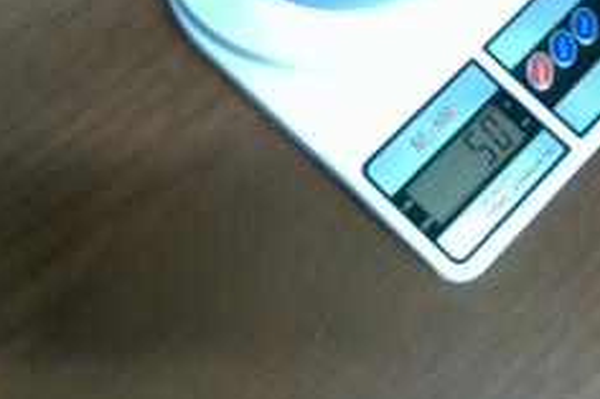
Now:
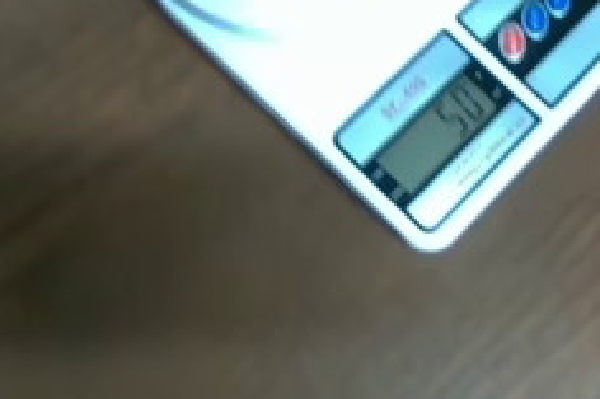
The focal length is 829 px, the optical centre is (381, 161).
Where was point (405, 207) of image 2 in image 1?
[435, 237]
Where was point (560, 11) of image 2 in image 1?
[588, 40]
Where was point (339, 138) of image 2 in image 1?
[368, 169]
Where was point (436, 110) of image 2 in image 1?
[464, 140]
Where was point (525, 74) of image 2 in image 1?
[553, 104]
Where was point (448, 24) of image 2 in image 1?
[476, 53]
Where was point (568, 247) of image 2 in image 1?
[599, 277]
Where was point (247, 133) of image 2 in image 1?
[276, 164]
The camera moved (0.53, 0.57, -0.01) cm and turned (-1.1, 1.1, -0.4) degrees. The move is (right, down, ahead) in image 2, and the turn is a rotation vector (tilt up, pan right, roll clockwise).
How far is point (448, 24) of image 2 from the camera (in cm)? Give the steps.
Match in image 1: (476, 53)
Lens distortion: small
With the camera's turn undone = (476, 53) rotated by (1.1, -1.1, 0.4) degrees = (461, 38)
Disparity in y = 38 − 24 = 14 px
Pixels from centre = 38 − 161 = -123 px
Depth = (focal length × move down − pixels from centre × move ahead) ÷ disparity = (829 × 0.57 − (-123) × (-0.01)) ÷ 14 = (472.53 − 1.23) ÷ 14 = 471.3 ÷ 14 = 33.7 cm
